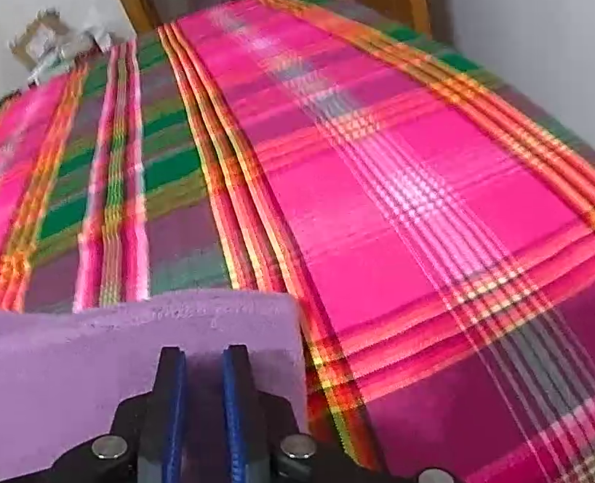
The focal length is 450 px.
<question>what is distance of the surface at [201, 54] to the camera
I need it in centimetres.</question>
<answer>41.8 cm, roughly.</answer>
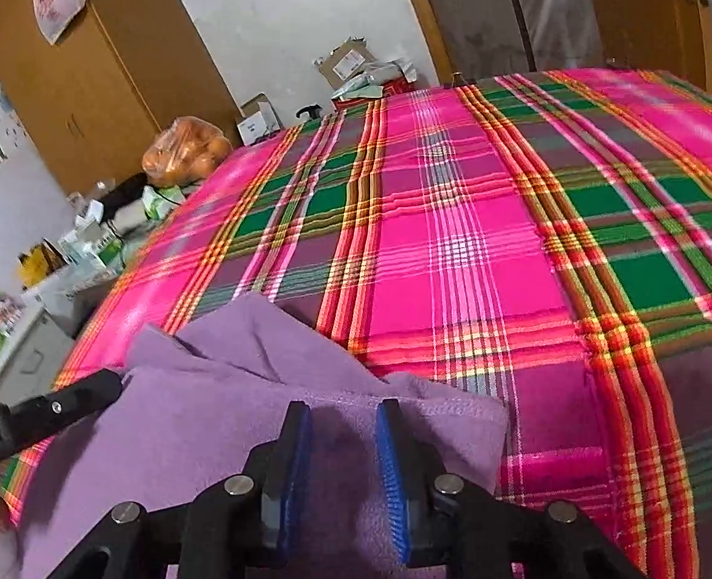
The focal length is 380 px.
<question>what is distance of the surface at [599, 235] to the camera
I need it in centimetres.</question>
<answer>17.7 cm, roughly.</answer>
